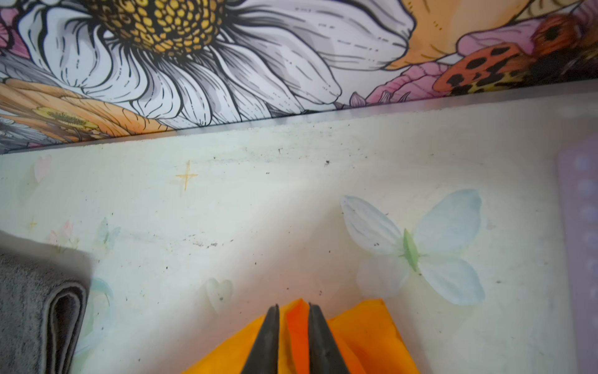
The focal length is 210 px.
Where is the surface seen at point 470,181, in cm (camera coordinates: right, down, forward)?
(13.9, -1.1, 16.4)

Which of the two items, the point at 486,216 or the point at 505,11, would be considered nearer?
the point at 505,11

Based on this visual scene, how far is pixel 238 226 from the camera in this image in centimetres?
22.4

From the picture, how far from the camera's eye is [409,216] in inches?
6.85

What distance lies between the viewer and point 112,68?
18.8 cm

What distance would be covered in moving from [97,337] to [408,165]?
0.408m

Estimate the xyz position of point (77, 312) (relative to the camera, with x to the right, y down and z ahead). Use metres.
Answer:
(-0.282, 0.139, 0.272)

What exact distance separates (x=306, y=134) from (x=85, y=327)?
36.7 cm

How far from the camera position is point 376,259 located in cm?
17.7

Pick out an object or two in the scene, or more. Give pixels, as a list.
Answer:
- lavender perforated basket [582, 242]
- folded dark grey towel [26, 308]

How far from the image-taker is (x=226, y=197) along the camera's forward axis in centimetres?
23.5

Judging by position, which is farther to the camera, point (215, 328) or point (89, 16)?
point (215, 328)

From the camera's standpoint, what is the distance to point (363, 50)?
0.501ft

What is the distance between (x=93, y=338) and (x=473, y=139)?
46.3cm

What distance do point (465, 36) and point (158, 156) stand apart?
1.077 ft

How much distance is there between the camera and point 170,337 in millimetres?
230

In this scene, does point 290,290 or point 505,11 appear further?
point 290,290

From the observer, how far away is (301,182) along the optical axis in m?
0.209
